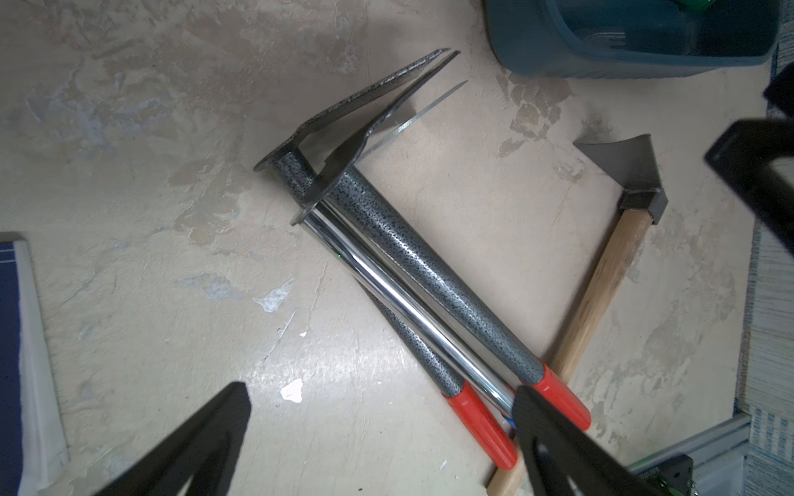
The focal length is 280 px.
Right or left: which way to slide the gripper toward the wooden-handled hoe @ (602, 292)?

Right

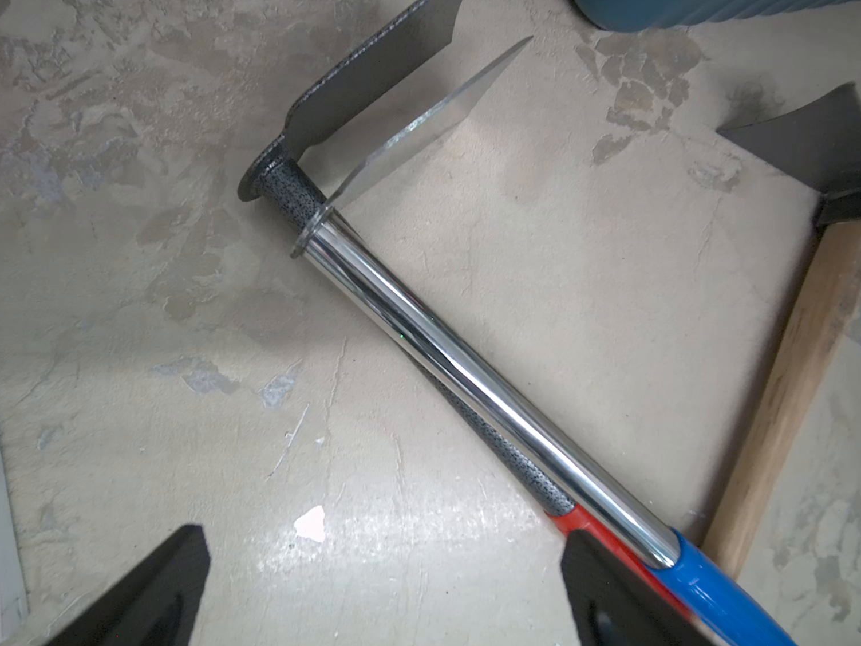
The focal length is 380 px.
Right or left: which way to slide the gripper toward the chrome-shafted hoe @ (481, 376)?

Right

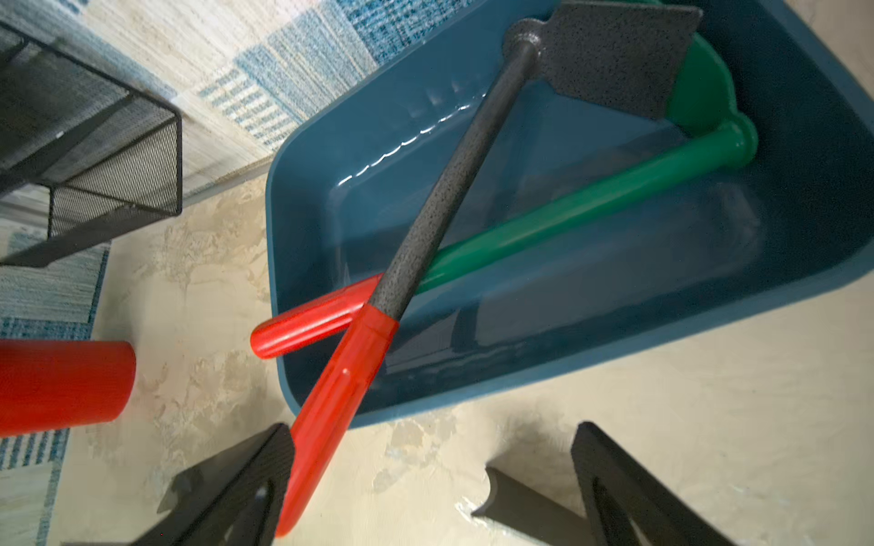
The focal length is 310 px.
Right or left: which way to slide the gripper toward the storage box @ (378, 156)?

Left

